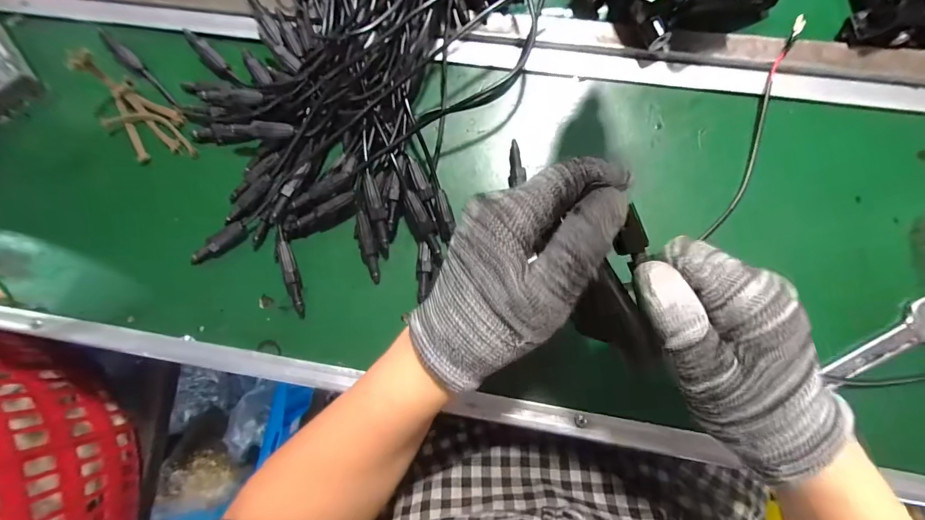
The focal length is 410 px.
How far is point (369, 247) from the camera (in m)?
0.304
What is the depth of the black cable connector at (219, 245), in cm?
31.9
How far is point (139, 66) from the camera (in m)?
0.340
